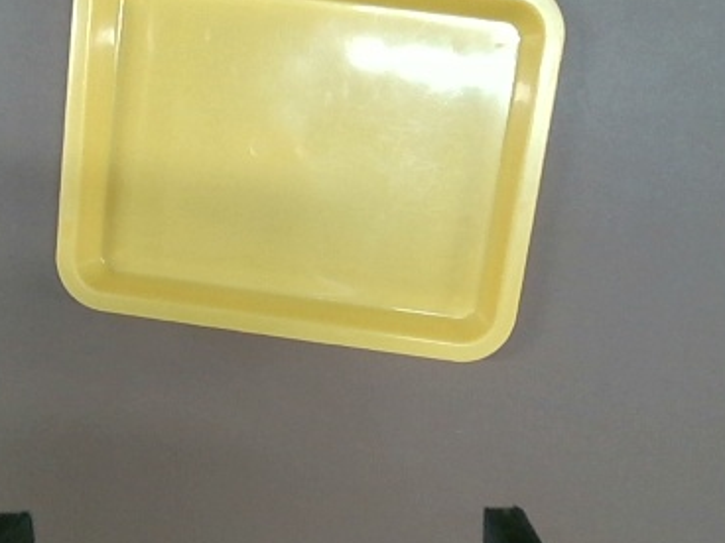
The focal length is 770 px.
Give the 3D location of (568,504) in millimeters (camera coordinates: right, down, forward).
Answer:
(155, 177, 594)

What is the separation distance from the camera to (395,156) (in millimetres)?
546

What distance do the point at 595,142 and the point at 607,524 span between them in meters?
0.29

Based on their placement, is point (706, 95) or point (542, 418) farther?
point (542, 418)

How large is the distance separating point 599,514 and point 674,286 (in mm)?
183

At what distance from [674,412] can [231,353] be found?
13.01 inches

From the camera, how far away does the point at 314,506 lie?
1.974ft

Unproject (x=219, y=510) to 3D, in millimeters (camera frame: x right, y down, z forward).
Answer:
(-114, 190, 605)

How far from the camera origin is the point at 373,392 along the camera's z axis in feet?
1.91

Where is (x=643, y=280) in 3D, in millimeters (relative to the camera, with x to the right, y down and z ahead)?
(199, 6, 558)

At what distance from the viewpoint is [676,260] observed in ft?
1.82

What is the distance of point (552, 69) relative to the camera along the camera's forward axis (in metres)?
0.51

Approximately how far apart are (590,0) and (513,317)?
0.731 feet

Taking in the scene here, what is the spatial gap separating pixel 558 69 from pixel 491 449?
28.1 centimetres

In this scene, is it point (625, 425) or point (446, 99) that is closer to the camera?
point (446, 99)

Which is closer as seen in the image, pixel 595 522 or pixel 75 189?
pixel 75 189

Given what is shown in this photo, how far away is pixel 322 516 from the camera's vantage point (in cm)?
60.3

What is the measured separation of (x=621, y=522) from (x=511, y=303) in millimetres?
198

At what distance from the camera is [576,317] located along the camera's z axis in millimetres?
565

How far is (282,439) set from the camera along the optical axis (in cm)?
59.2

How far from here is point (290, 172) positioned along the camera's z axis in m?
0.55
